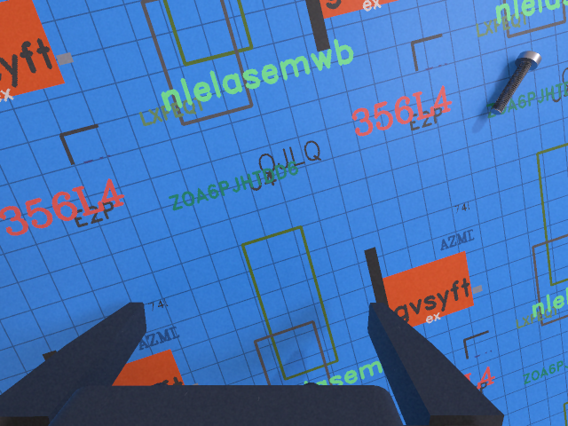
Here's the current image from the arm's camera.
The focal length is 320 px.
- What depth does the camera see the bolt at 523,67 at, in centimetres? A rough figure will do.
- 15 centimetres.
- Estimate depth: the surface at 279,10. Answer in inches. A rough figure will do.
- 5 inches.
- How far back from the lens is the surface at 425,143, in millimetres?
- 154 millimetres.
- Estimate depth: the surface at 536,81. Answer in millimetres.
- 157 millimetres.
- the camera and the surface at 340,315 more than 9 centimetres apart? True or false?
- True.
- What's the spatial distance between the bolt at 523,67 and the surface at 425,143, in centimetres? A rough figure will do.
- 5 centimetres.
